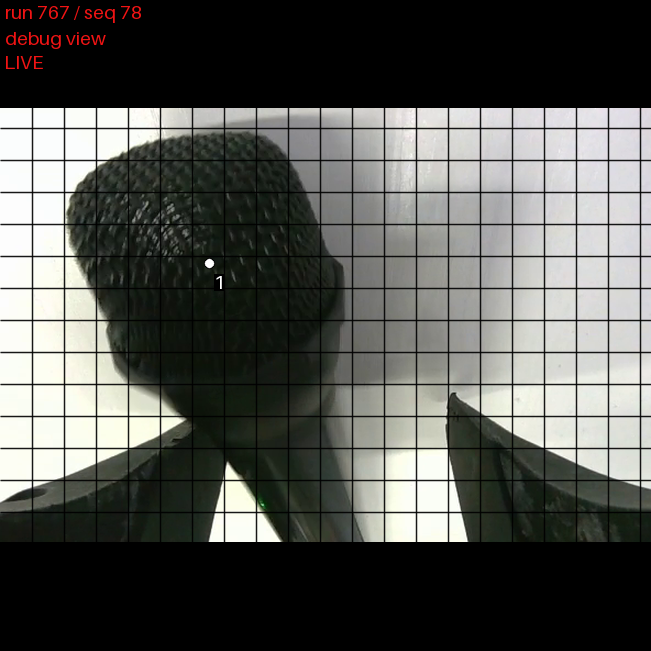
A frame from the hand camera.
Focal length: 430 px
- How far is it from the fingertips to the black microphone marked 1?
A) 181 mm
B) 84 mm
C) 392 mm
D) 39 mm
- B
